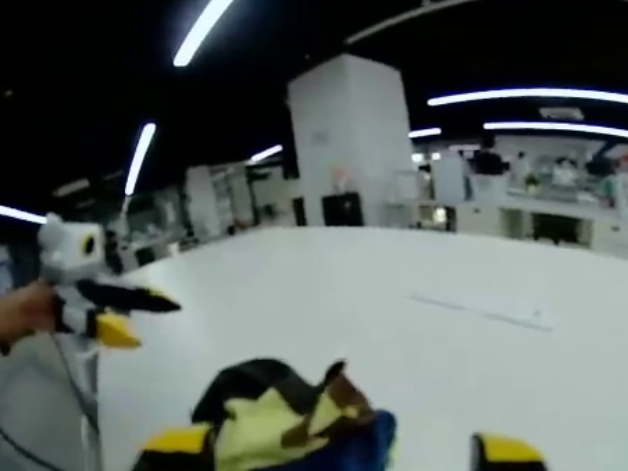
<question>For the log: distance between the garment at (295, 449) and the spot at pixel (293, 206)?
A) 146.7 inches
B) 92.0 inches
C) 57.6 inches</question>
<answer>A) 146.7 inches</answer>
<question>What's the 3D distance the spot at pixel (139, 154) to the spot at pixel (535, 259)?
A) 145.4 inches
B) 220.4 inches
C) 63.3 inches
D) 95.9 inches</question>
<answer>B) 220.4 inches</answer>
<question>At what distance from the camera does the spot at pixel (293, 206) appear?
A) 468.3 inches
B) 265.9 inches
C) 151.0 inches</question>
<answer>C) 151.0 inches</answer>
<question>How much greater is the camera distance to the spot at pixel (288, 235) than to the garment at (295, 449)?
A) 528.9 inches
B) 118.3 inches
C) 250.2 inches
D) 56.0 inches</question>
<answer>D) 56.0 inches</answer>
